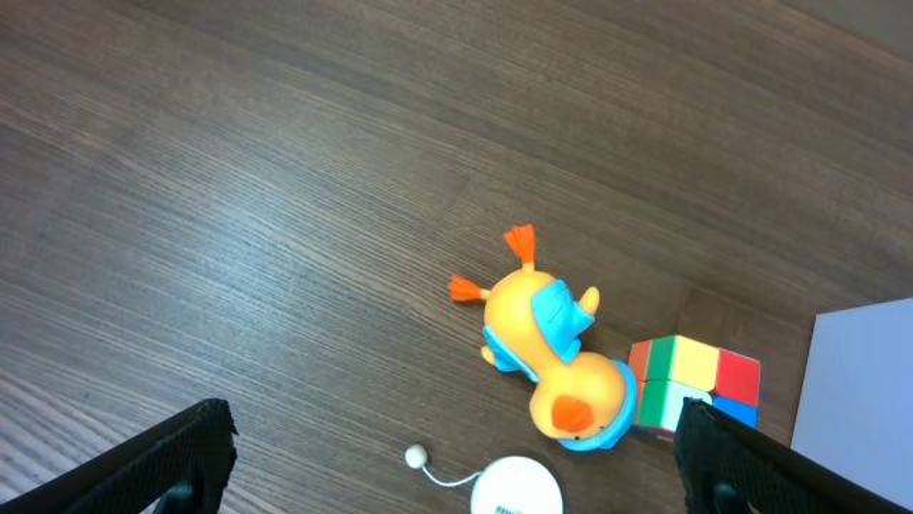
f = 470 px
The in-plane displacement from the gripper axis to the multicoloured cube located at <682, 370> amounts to 117mm right and 85mm down.
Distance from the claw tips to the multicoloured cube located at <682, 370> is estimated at 187mm.
